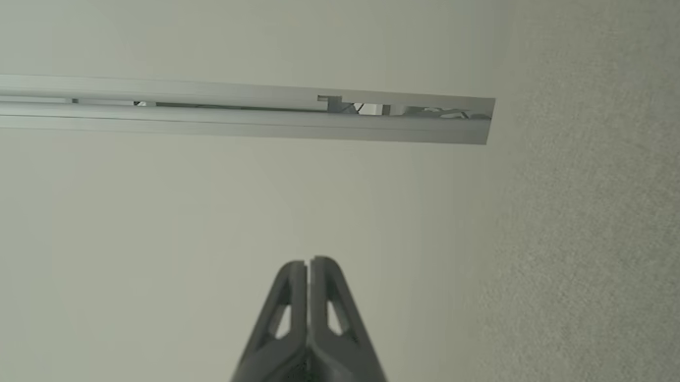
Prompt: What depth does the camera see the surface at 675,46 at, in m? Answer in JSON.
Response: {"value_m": 0.203}

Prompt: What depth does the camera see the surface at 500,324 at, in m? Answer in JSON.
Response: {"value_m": 0.335}

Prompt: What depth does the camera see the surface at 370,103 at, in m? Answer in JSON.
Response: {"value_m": 0.692}

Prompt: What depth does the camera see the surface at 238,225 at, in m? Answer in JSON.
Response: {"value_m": 0.737}

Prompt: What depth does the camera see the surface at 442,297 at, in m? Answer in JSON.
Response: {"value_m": 0.782}

